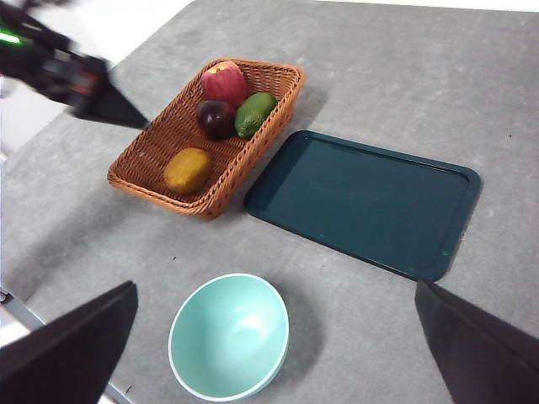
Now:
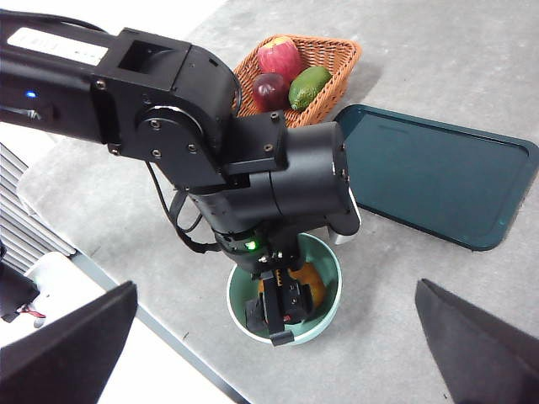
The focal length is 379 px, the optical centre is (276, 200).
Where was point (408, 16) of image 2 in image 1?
[352, 38]
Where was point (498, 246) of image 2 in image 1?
[443, 277]
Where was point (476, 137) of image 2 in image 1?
[418, 164]
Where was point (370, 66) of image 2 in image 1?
[316, 89]
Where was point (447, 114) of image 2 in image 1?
[391, 140]
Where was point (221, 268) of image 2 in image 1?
[167, 312]
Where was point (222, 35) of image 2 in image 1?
[168, 55]
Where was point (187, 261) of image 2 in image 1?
hidden
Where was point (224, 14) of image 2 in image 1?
[169, 32]
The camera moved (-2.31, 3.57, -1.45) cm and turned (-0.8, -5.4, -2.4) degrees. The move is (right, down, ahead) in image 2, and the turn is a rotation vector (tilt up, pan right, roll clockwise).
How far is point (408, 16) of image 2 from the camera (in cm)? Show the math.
Match in image 1: (352, 38)
Lens distortion: small
With the camera's turn undone = (352, 38) rotated by (0.8, 5.4, 2.4) degrees = (398, 32)
Shift in y = 32 - 16 = 16 px
Pixels from centre = 32 - 200 = -168 px
Depth = (focal length * move down - pixels from centre * move ahead) / shift = (379 * 3.57 - (-168) * (-1.45)) / 16 = (1353.03 - 243.6) / 16 = 1109.43 / 16 = 69.3 cm
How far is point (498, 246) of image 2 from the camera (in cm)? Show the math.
Match in image 1: (443, 277)
Lens distortion: small
With the camera's turn undone = (443, 277) rotated by (0.8, 5.4, 2.4) degrees = (484, 283)
Shift in y = 283 - 246 = 37 px
Pixels from centre = 283 - 200 = 83 px
Depth = (focal length * move down - pixels from centre * move ahead) / shift = (379 * 3.57 - 83 * (-1.45)) / 37 = (1353.03 - (-120.35)) / 37 = 1473.38 / 37 = 39.8 cm
